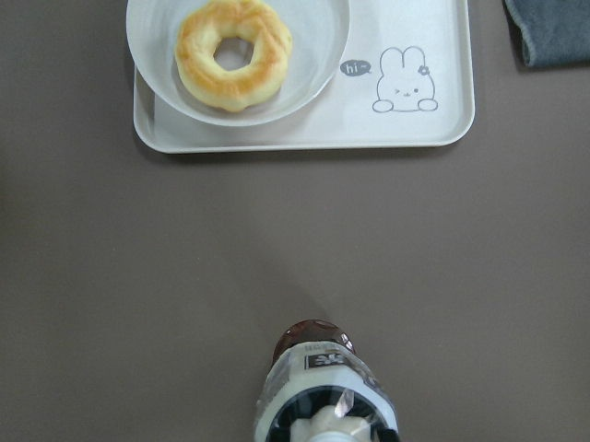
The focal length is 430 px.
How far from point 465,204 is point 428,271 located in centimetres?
6.9

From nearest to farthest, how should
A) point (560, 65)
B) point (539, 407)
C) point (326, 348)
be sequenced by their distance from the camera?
point (326, 348), point (539, 407), point (560, 65)

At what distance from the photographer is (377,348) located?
371mm

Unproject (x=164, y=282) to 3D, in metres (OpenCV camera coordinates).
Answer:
(-0.117, 0.056, 0.380)

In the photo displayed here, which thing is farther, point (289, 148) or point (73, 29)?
point (73, 29)

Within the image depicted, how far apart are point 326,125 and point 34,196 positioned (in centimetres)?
27.6

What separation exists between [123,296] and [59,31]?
0.262 meters

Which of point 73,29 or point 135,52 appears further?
point 73,29

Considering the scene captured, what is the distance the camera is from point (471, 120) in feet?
1.254

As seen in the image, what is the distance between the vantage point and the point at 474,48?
0.403 m

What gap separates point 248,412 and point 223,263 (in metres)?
0.129

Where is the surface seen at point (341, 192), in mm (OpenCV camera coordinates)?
(41, -24, 388)

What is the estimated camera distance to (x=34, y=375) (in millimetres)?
372

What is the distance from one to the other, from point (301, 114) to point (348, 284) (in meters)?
0.161

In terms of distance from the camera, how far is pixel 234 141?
39.2 cm

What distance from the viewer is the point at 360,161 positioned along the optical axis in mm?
391

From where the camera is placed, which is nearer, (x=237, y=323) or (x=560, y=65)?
(x=237, y=323)

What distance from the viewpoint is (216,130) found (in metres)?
0.394

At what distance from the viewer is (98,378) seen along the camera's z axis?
0.371 metres

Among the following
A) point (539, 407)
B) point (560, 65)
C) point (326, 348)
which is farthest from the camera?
point (560, 65)

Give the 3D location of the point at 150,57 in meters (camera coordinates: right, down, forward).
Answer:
(-0.133, -0.149, 0.391)

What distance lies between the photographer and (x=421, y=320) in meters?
0.373

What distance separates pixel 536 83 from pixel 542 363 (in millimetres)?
254
